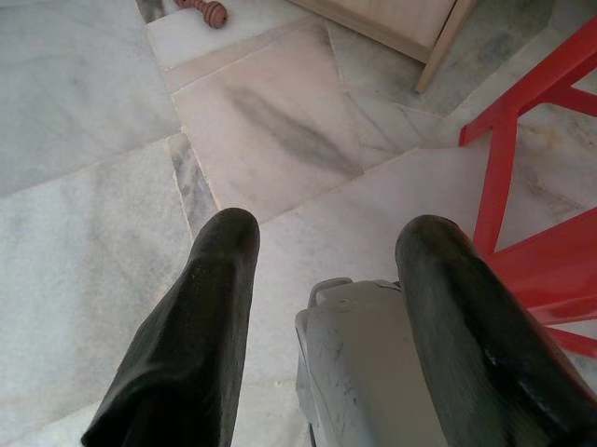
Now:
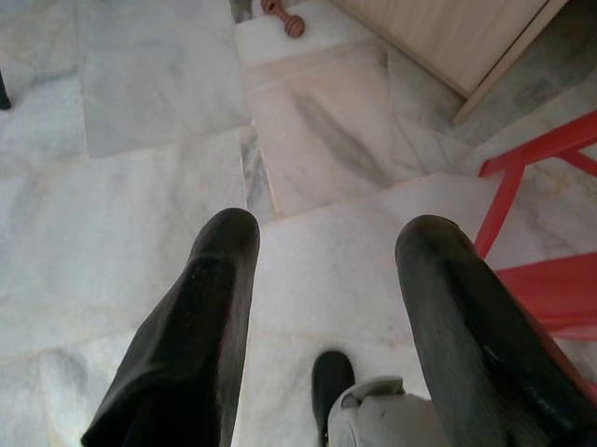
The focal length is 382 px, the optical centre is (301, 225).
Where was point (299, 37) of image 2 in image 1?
[223, 27]
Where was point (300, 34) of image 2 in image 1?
[224, 23]
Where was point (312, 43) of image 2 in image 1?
[239, 31]
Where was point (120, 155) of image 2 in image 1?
[18, 195]
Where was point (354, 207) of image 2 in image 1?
[323, 205]
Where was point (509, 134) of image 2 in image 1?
[481, 95]
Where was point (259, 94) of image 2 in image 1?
[186, 95]
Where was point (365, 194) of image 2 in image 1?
[332, 188]
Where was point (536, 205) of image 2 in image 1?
[531, 166]
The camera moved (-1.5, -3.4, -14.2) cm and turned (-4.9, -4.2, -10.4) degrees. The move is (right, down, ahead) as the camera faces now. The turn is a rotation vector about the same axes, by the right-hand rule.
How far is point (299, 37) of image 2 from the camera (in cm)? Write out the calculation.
Match in image 1: (223, 27)
Lens distortion: small
Without the rotation = (223, 27) rotated by (4.9, 4.2, 10.4) degrees = (290, -23)
Parallax in y = -23 - 37 = -60 px
Pixels from centre = -23 - 225 = -248 px
Depth = (focal length * move down - pixels from centre * move ahead) / parallax = (382 * (-3.4) - (-248) * (-14.2)) / (-60) = (-1298.8 - 3521.6) / (-60) = -4820.4 / (-60) = 80.3 cm
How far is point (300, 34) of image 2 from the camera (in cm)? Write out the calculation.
Match in image 1: (224, 23)
Lens distortion: small
Without the rotation = (224, 23) rotated by (4.9, 4.2, 10.4) degrees = (292, -27)
Parallax in y = -27 - 34 = -61 px
Pixels from centre = -27 - 225 = -252 px
Depth = (focal length * move down - pixels from centre * move ahead) / parallax = (382 * (-3.4) - (-252) * (-14.2)) / (-61) = (-1298.8 - 3578.4) / (-61) = -4877.2 / (-61) = 80.0 cm
